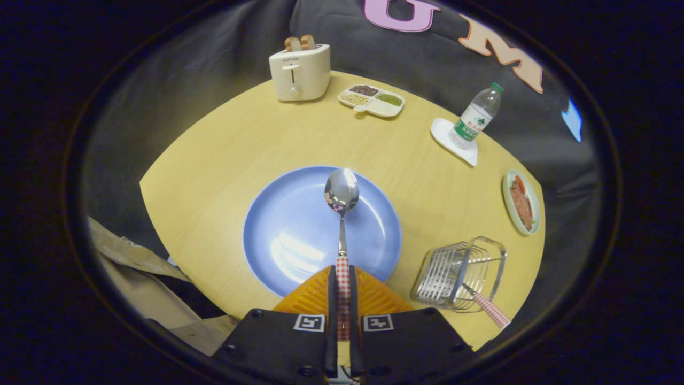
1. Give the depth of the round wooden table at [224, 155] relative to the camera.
11 inches
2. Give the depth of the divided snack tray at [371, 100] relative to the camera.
14 inches
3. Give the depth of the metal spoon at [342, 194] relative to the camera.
7 inches
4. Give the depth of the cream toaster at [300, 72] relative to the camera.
11 inches
